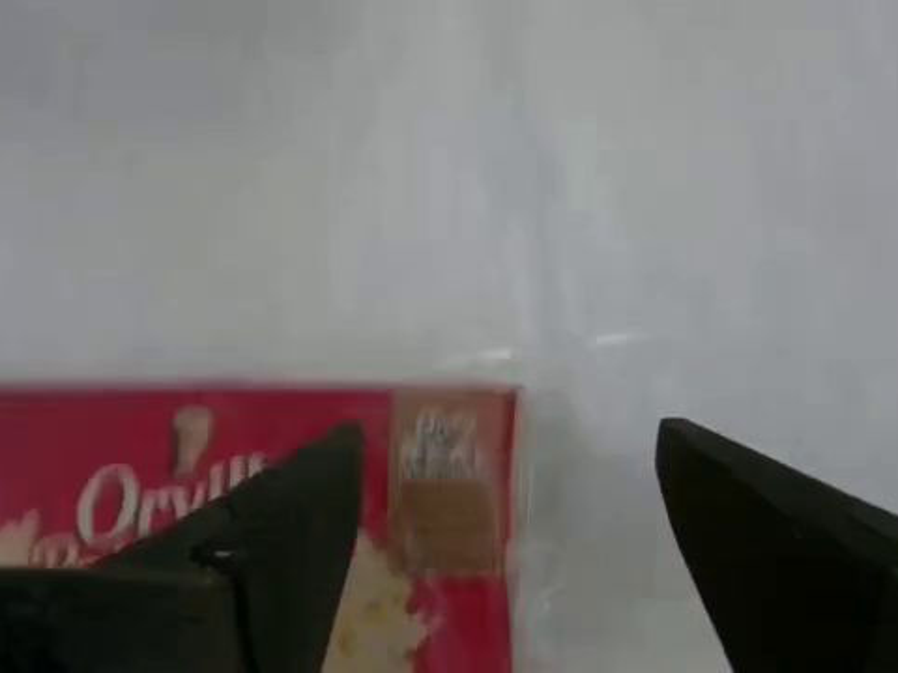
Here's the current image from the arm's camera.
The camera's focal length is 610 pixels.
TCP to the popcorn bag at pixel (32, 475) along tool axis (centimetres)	3
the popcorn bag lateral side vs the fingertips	left
